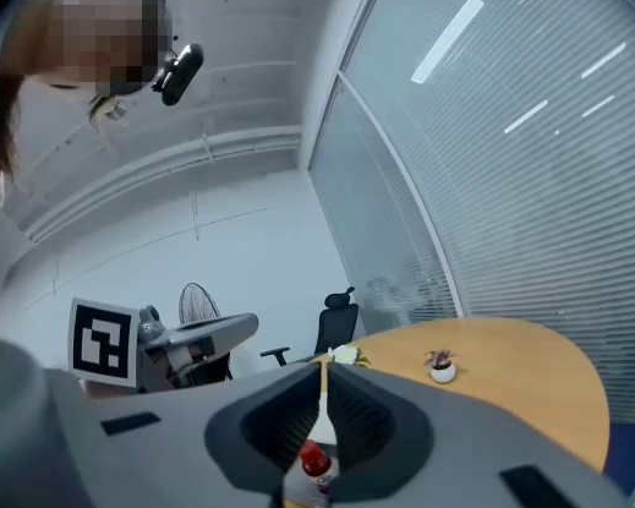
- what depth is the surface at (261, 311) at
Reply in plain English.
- Roughly 1.76 m from the viewpoint.
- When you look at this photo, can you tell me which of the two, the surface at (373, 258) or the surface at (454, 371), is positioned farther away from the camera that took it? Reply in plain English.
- My answer is the surface at (373, 258).
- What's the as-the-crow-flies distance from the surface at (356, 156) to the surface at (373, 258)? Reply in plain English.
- That's roughly 0.72 m.
